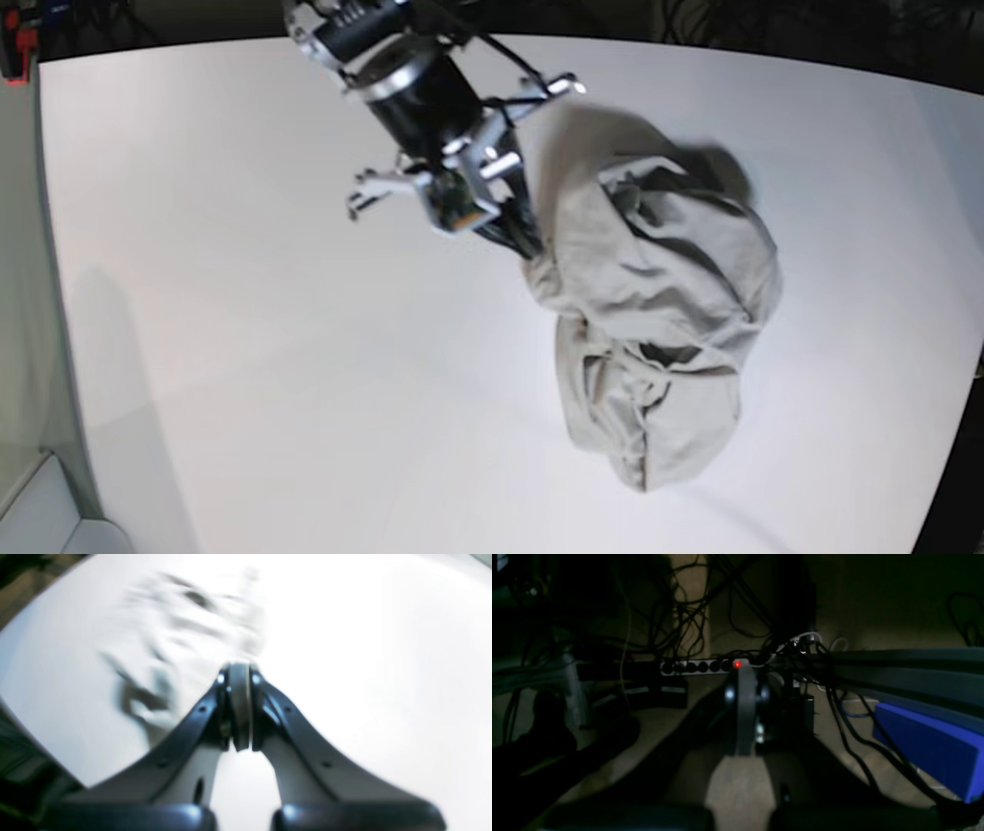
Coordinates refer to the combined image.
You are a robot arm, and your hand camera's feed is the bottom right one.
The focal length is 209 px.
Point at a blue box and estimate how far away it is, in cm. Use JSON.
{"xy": [926, 746], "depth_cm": 16.5}
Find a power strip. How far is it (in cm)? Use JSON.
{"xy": [699, 666], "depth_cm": 70.2}
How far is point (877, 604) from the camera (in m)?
0.775
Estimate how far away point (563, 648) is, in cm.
66.7
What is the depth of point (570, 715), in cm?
75.2
